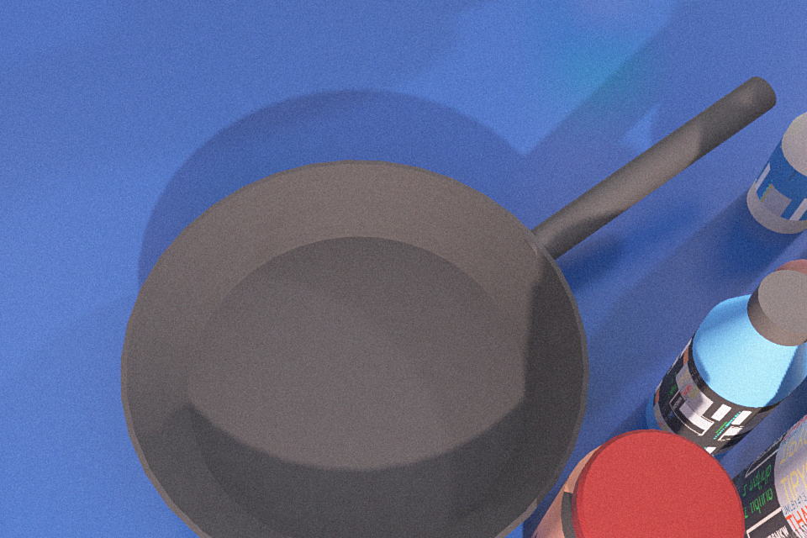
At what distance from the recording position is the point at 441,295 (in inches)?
21.04

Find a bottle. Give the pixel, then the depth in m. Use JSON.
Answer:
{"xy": [736, 366], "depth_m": 0.405}

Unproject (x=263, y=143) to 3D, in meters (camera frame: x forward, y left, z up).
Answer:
(0.590, 0.091, 0.081)

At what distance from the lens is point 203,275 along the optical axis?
0.515 metres

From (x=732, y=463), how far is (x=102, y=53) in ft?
1.567

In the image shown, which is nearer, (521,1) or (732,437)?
(732,437)

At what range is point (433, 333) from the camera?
52.2 centimetres

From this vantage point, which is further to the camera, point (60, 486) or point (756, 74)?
point (756, 74)

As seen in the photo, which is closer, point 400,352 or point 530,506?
point 530,506

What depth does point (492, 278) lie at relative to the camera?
1.744 feet

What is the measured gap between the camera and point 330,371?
508 millimetres

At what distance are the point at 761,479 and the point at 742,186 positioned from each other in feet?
0.785

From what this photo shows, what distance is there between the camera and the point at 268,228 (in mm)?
534

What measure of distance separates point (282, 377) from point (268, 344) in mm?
22

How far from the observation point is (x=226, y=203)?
0.513 meters

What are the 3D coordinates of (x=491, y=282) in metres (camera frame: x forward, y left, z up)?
(0.532, -0.051, -0.008)

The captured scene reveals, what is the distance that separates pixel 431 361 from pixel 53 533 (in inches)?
8.50

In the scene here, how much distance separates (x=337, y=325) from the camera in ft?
1.713
